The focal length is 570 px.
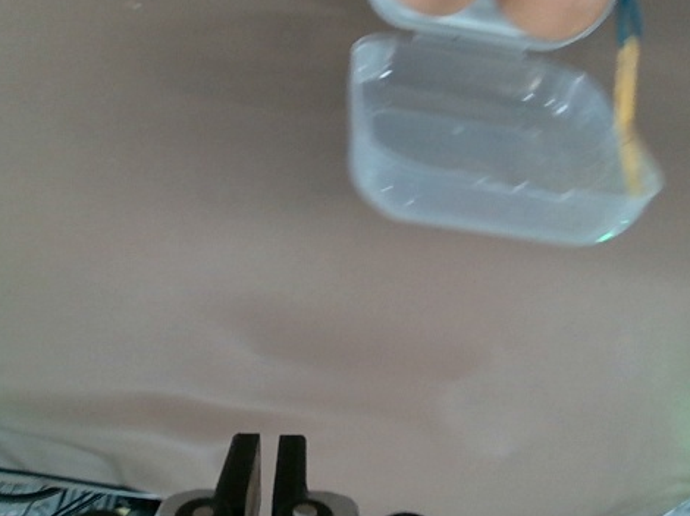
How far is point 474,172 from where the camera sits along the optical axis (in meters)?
0.178

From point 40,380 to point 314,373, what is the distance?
0.808 feet

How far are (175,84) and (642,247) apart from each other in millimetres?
305

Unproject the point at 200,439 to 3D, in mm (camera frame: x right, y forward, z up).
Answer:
(-144, 557, -180)

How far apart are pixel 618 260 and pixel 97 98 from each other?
0.337 meters

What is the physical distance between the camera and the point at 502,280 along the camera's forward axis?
399 millimetres

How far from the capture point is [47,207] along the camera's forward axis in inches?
13.72

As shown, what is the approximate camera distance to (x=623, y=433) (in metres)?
0.546

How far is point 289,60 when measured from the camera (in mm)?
285

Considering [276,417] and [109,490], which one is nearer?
[276,417]

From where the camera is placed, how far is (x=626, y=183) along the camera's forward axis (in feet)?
0.651

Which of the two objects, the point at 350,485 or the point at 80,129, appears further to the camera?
the point at 350,485

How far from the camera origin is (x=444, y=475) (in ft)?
2.004

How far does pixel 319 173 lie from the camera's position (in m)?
0.334

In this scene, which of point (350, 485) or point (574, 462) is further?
point (350, 485)

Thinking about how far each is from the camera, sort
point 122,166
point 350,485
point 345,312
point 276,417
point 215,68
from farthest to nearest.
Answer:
point 350,485, point 276,417, point 345,312, point 122,166, point 215,68

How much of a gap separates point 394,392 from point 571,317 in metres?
0.160

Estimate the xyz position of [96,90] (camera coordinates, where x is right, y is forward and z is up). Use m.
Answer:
(-0.133, 0.293, 0.090)

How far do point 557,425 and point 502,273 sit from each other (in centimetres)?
22.2

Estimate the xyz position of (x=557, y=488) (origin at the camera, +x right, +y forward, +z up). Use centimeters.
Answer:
(22.9, 63.1, -25.1)

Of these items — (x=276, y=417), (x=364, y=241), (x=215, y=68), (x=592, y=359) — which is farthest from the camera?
(x=276, y=417)

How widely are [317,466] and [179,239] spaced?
0.337m

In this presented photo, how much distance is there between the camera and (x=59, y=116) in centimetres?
30.3
